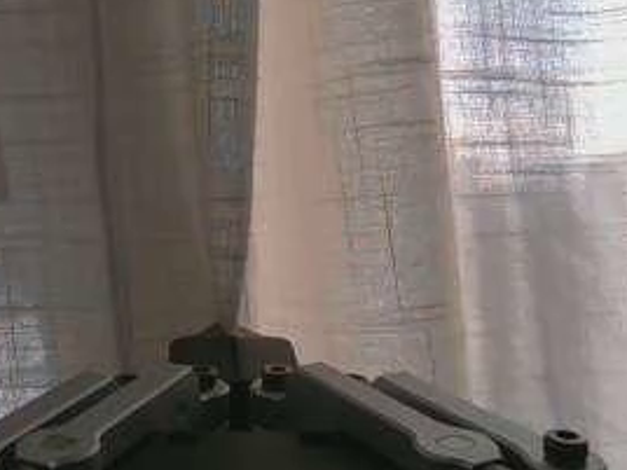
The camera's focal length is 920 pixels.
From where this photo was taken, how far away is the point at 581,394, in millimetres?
324 mm
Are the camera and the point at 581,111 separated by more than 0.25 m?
yes
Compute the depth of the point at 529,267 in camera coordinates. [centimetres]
32.2 cm
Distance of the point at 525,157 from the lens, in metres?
0.319 m
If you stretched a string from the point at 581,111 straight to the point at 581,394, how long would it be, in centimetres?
9.5 cm
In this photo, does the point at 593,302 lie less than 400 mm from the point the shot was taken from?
yes
